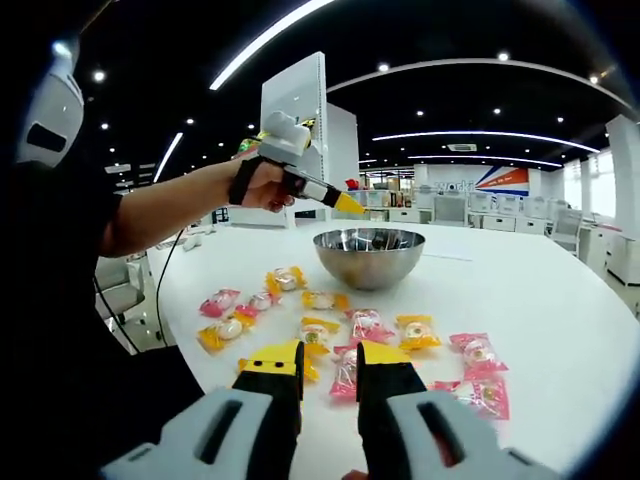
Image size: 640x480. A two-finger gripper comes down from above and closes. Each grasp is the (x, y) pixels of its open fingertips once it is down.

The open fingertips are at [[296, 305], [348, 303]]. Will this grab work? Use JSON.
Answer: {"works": true}

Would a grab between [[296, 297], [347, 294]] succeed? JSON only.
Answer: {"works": false, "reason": "slips"}

